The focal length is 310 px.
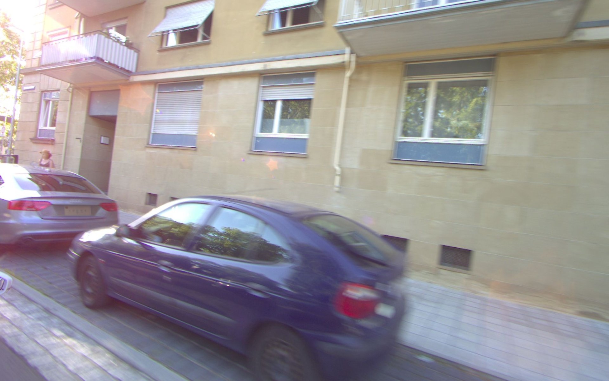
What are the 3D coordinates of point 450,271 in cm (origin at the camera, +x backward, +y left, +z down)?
(-622, -287, 138)

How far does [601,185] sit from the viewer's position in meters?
5.21

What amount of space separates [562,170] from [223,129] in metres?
7.99

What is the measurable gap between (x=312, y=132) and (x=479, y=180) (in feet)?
12.6

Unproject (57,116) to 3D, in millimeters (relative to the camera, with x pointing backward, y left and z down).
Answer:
(-13780, 10915, -3476)

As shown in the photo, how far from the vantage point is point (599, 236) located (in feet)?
17.0

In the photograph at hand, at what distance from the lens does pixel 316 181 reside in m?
7.68

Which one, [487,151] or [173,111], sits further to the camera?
[173,111]

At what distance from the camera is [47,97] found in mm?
14560

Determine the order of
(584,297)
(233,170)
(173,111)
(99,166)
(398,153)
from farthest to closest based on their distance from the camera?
1. (99,166)
2. (173,111)
3. (233,170)
4. (398,153)
5. (584,297)

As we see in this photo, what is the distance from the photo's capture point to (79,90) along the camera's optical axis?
13.0 metres

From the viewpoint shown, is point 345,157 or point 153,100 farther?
point 153,100

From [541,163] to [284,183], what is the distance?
539cm

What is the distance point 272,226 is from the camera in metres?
2.50

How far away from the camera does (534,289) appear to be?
18.3 feet

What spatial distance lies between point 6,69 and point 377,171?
37692 mm

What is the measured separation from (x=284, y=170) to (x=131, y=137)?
6650 millimetres

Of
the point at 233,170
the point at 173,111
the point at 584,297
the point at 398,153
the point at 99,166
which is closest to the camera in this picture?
the point at 584,297

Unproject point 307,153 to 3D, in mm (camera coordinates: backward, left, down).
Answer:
(-7868, -44, -1105)

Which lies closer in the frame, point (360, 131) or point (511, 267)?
point (511, 267)

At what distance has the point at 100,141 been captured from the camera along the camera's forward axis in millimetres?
13338

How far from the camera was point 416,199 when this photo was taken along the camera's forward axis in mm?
6578

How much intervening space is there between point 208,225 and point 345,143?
515 centimetres
